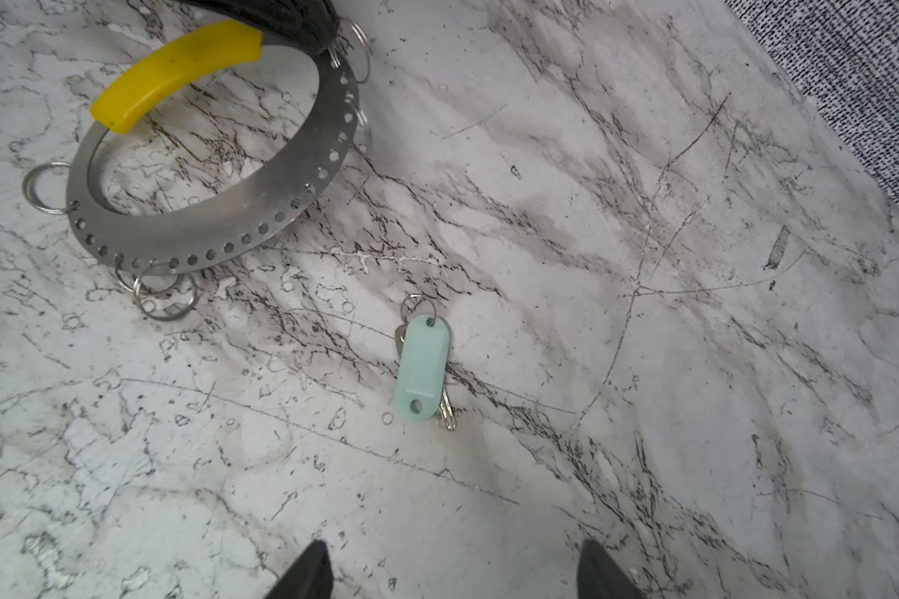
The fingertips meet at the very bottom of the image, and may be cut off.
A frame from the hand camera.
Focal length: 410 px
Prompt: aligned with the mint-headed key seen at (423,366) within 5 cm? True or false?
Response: true

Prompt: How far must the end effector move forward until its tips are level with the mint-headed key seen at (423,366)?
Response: 11.0 cm

